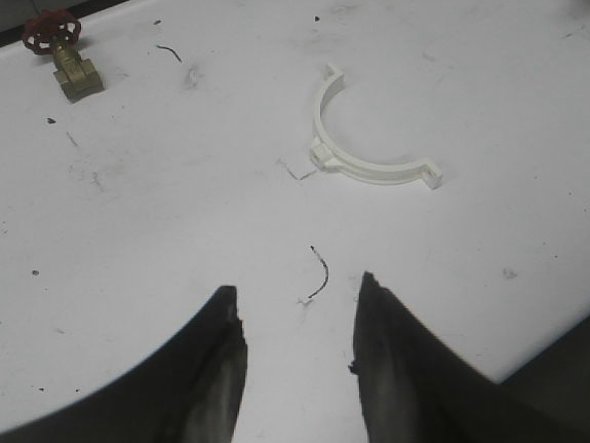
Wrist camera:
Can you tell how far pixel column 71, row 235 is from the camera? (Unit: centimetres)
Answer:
39
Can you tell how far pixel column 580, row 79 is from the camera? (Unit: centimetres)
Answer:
46
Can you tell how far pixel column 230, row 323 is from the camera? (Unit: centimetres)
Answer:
10
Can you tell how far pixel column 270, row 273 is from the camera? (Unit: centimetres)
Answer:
38
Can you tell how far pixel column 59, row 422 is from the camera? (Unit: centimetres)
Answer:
7
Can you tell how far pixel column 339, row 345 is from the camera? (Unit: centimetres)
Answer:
35
